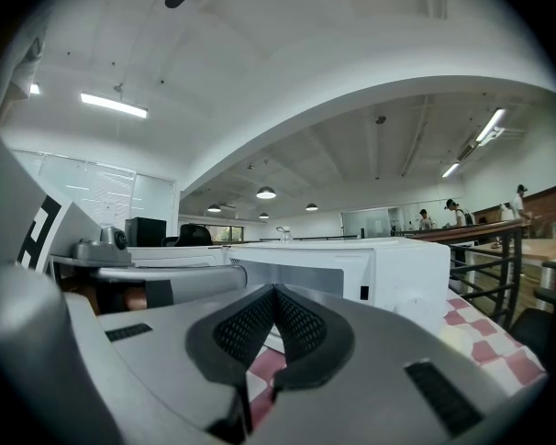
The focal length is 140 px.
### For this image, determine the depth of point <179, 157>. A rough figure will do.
108 in

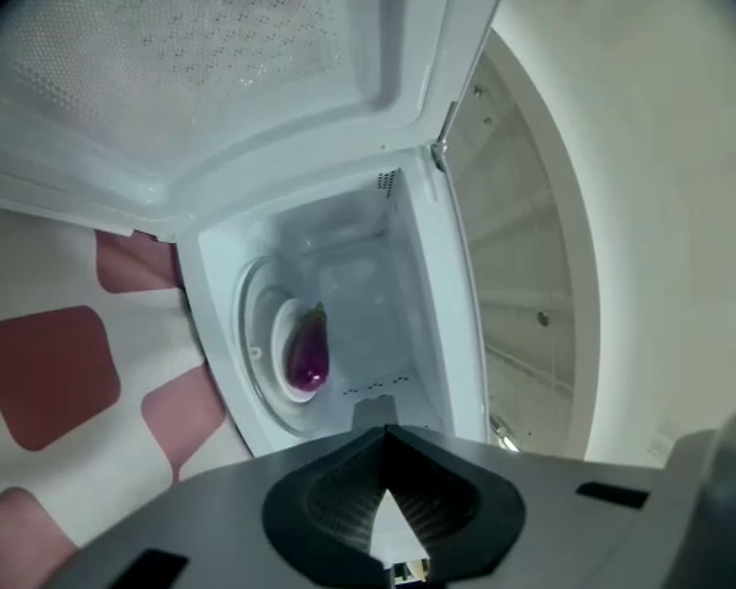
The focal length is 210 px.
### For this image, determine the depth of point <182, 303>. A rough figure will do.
7 in

